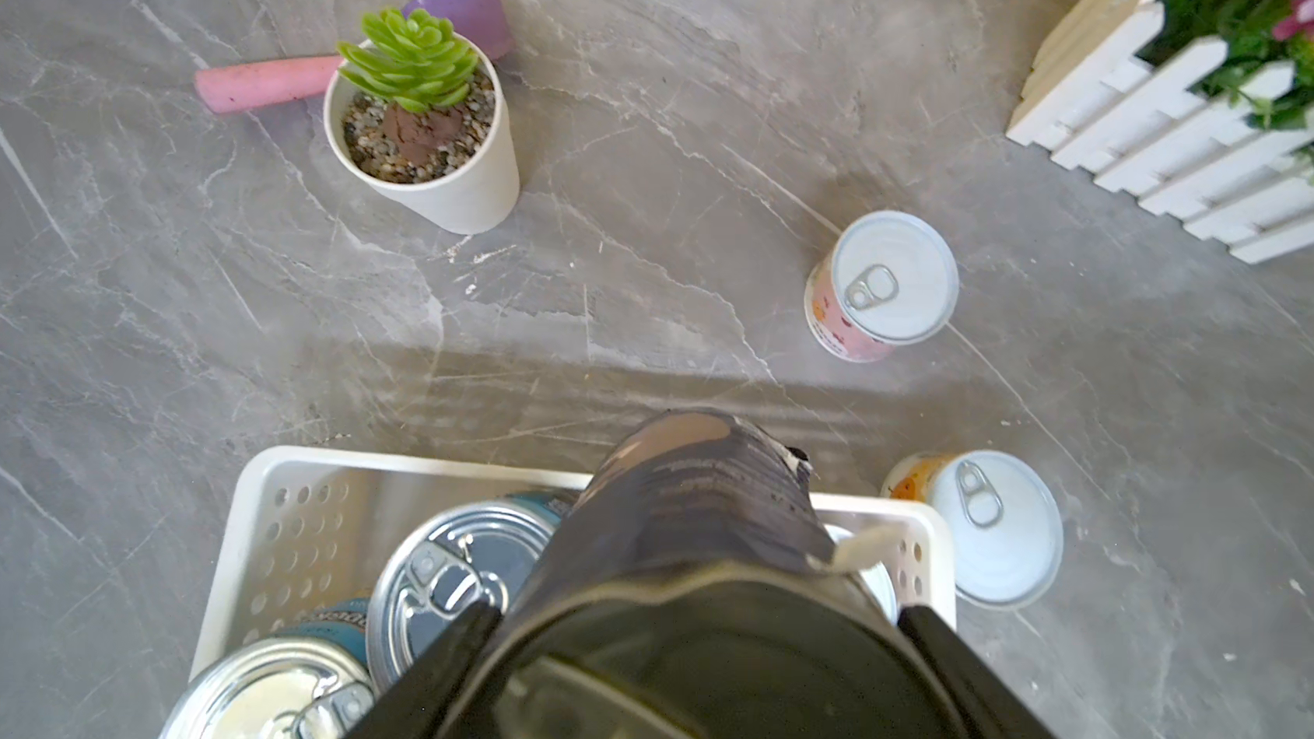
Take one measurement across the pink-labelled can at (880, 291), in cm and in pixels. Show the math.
Physical span ≈ 7.3 cm
Edge pixels: (848, 226), (907, 344)
Span in pixels = √((907 - 848)² + (344 - 226)²) = 132 px
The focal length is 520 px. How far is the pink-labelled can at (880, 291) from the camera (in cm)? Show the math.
Depth = focal length · physical span / span in pixels = 520 · 7.3 / 132 = 28.8 cm
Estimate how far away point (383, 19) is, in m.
0.257
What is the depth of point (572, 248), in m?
0.360
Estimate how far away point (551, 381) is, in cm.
34.1
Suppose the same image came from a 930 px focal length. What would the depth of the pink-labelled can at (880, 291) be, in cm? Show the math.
Depth = focal length · physical span / span in pixels = 930 · 7.3 / 132 = 51.4 cm
